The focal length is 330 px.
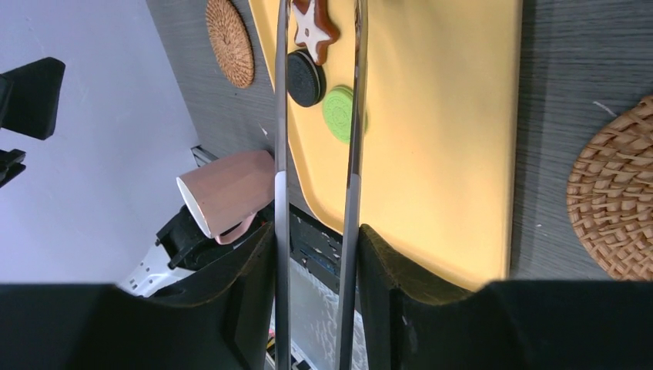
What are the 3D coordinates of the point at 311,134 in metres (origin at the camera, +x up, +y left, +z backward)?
(0.052, 0.010, -0.321)

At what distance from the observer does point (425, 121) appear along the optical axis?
208 mm

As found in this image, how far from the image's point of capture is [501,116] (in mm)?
168

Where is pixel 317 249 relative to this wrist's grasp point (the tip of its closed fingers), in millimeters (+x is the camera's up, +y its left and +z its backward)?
(-62, 3, -296)

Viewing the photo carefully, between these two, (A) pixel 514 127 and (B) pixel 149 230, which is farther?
(B) pixel 149 230

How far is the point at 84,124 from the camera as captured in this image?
0.62 m

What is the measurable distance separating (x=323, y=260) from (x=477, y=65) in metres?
0.33

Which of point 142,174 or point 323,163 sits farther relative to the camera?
point 142,174

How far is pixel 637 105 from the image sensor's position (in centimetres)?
12.6

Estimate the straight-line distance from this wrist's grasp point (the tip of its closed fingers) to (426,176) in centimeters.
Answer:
11.1

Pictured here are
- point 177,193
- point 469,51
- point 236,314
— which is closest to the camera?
point 236,314

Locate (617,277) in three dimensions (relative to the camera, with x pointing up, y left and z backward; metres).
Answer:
(-0.042, -0.139, -0.156)

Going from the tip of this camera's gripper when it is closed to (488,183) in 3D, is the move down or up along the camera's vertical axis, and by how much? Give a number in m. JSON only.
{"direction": "up", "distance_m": 0.021}

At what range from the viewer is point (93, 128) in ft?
2.06

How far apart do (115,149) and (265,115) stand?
1.449 ft

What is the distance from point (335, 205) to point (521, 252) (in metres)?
0.18

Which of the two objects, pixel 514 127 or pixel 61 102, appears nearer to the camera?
pixel 514 127

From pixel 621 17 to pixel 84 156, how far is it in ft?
2.50

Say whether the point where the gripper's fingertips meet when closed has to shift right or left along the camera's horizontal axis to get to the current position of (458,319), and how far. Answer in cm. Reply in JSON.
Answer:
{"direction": "right", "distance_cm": 2.1}

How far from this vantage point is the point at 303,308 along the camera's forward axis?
0.61m

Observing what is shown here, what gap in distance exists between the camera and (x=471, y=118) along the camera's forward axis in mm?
182

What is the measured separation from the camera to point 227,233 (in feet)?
1.53

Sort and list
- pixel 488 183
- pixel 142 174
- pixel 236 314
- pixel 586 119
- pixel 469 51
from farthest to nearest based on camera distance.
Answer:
pixel 142 174, pixel 488 183, pixel 469 51, pixel 586 119, pixel 236 314

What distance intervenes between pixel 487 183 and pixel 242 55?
279mm

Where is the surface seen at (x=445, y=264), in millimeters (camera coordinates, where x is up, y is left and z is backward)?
(-57, -94, -252)

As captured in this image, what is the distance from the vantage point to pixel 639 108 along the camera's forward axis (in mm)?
124

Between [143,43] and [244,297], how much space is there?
2.348 ft
